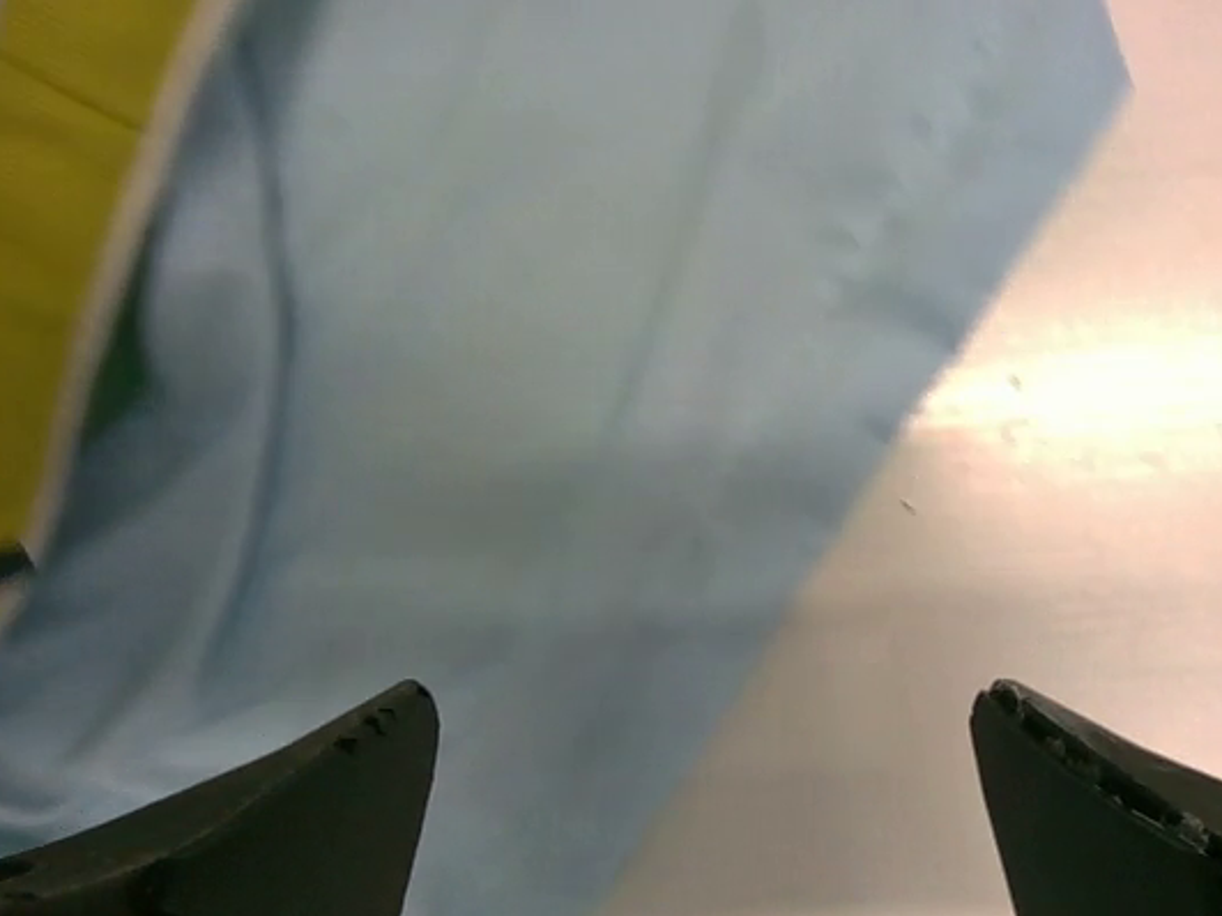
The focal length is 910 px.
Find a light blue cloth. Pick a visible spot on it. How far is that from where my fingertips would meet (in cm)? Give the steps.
Where the fingertips would meet: at (705, 701), depth ~ 14.9 cm
Light blue cloth: at (551, 304), depth ~ 23.4 cm
Forward = object depth - fingertip depth = 23.4 - 14.9 = 8.5 cm
Right of the fingertips ~ -4.1 cm
Down from the fingertips ~ -8.9 cm
Total distance = sqrt(forward**2 + right**2 + down**2) = sqrt(8.5**2 + (-4.1)**2 + (-8.9)**2) = 13.0 cm
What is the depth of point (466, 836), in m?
0.253
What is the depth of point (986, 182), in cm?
21.4
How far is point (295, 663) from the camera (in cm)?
25.6
